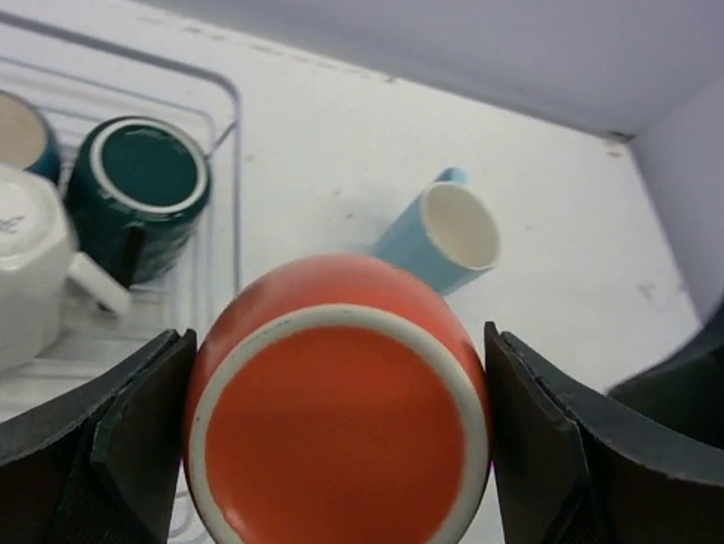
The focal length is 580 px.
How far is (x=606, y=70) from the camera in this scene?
2.603 feet

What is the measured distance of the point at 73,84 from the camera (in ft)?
1.58

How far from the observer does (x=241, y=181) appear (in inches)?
20.47

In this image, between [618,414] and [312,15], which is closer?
[618,414]

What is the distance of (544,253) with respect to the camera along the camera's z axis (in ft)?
2.24

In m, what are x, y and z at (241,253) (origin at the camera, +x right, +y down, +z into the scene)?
(-0.101, -0.016, 0.487)

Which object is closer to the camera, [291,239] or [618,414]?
[618,414]

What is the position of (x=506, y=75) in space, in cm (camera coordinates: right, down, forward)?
(19.3, -26.2, 77.2)

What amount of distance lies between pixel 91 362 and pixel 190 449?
33.1 centimetres

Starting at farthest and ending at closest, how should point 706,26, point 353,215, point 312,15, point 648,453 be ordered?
point 706,26 → point 312,15 → point 353,215 → point 648,453

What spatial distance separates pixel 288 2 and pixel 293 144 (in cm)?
16.7

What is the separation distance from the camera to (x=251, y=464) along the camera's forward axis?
104 mm

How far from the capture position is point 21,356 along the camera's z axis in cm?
34.5

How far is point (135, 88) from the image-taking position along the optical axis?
1.671ft

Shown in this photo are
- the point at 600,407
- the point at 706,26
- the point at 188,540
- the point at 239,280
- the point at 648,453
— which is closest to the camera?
the point at 648,453

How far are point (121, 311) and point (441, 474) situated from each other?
278mm

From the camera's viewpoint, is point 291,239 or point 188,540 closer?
point 188,540

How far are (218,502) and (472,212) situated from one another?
0.42 meters

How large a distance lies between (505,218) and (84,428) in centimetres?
62.9

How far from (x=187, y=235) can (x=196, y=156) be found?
0.05 m

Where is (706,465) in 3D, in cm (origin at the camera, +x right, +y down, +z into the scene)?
(3.8, 2.2, 6.4)

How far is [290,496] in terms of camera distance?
0.10 metres

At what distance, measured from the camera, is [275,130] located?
0.56 meters
